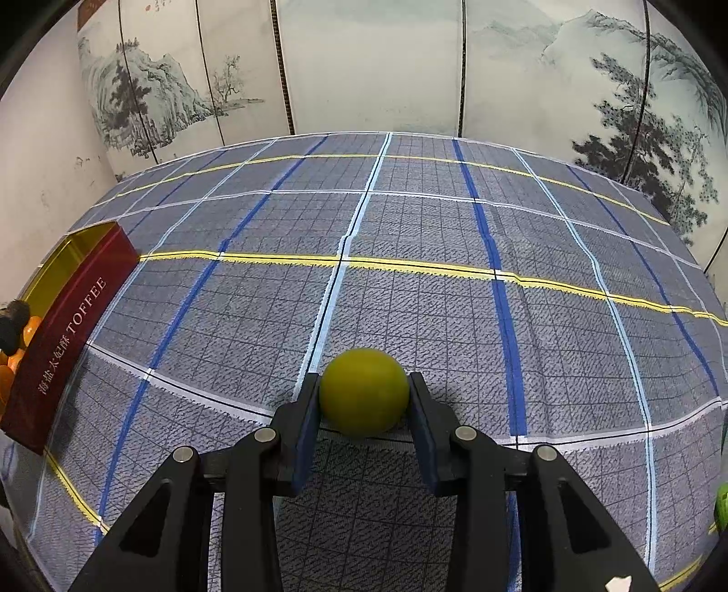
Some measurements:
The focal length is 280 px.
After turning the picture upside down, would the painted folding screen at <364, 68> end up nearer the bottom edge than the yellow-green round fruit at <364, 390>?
Yes
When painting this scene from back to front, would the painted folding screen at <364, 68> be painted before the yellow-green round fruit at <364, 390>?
Yes
